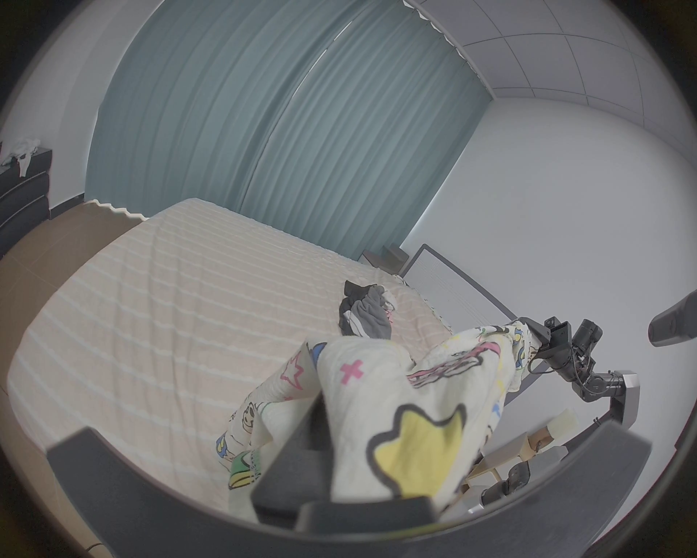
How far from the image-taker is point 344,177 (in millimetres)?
1514

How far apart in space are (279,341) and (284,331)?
0.048 m

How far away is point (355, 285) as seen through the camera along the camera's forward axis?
3.608ft

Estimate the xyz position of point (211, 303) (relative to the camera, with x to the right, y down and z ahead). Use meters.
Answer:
(-0.435, 0.078, 0.512)

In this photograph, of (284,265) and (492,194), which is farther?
(492,194)

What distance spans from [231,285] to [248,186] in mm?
1071

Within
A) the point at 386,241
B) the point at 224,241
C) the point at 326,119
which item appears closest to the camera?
the point at 224,241

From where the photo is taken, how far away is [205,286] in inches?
21.59

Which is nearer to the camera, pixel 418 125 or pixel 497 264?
pixel 497 264

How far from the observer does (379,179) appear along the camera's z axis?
1.622m

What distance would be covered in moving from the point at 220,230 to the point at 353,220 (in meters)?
1.216

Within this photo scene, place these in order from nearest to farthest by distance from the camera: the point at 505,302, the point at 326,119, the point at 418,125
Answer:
the point at 505,302
the point at 326,119
the point at 418,125

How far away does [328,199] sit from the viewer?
5.208ft

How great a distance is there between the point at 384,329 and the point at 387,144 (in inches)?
61.93

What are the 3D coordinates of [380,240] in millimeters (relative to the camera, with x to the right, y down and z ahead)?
(353, -419, 2039)

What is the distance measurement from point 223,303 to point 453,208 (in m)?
1.977

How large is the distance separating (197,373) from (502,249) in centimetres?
178.3

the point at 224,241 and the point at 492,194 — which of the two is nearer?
the point at 224,241

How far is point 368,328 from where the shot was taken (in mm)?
774

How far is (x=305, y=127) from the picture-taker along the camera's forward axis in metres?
1.182

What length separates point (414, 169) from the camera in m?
1.661

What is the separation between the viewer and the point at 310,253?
129.0cm

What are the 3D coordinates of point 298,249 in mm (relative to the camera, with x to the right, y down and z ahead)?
(-332, -191, 1216)
